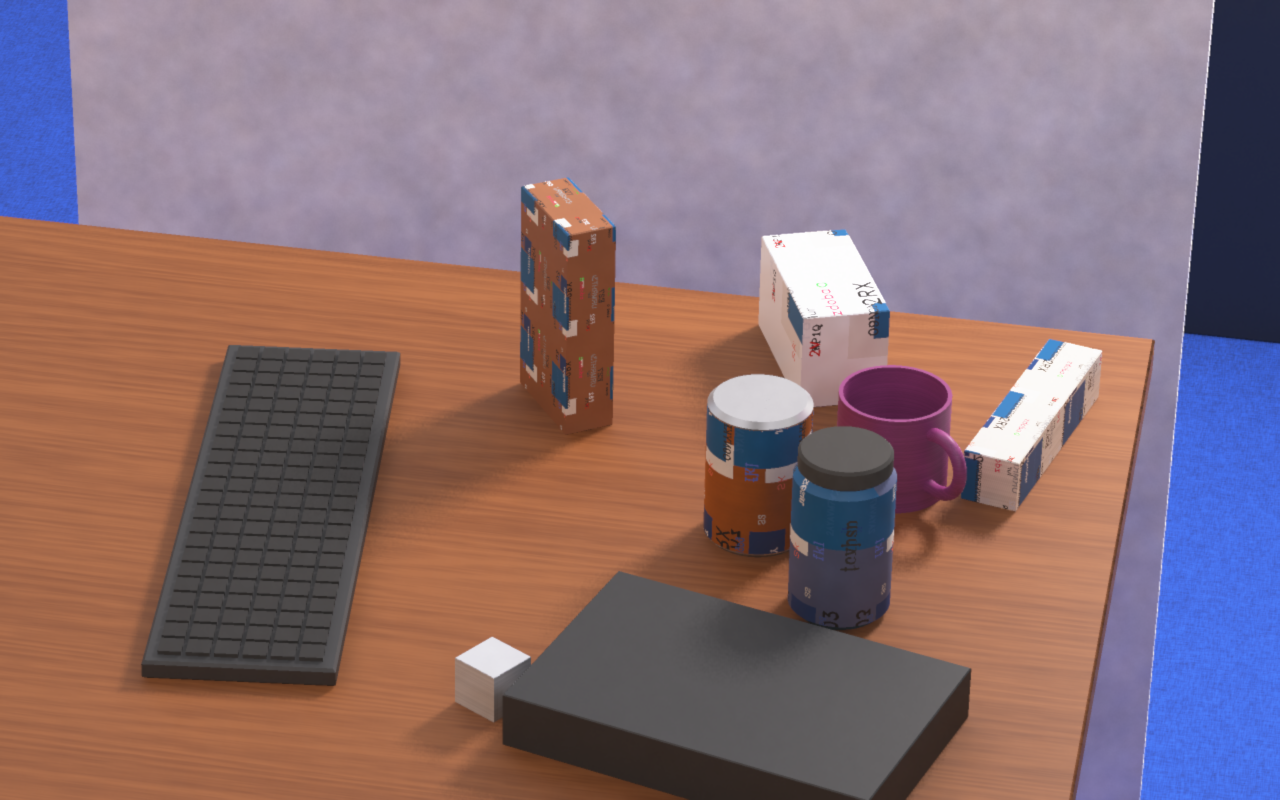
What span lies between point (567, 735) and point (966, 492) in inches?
17.32

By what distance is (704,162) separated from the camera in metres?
3.674

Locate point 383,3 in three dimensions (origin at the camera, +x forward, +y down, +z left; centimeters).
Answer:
(365.7, -33.2, 21.5)

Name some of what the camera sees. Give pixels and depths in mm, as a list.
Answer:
- box (732, 701): 2836 mm
- can (753, 462): 3021 mm

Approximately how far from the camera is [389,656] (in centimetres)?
294.6

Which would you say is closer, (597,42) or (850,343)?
(850,343)

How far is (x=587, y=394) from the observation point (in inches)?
125.80

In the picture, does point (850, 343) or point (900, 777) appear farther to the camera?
point (850, 343)

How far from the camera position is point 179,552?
9.938 ft

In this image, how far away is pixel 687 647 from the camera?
2890 mm

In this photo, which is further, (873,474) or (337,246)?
(337,246)

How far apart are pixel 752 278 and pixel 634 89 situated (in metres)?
0.197

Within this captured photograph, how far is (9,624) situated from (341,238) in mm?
873

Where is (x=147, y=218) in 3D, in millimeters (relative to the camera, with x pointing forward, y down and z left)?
(3803, -158, 429)

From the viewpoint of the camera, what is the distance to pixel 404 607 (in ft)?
9.841

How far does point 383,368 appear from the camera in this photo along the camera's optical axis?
10.675 feet

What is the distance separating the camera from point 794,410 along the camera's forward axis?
3023 mm

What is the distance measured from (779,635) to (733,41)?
0.841 metres
